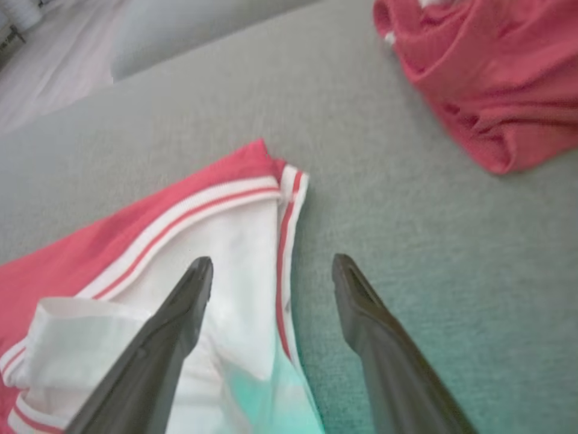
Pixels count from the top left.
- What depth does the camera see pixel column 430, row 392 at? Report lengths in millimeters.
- 61 millimeters.
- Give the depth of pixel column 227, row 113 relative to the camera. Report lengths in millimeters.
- 222 millimeters.
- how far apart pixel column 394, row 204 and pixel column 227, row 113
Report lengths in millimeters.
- 138 millimeters.
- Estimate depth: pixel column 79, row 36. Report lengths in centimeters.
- 190.4 centimeters.
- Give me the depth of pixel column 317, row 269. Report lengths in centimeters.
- 14.4 centimeters.
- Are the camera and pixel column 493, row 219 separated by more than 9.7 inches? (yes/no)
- No.
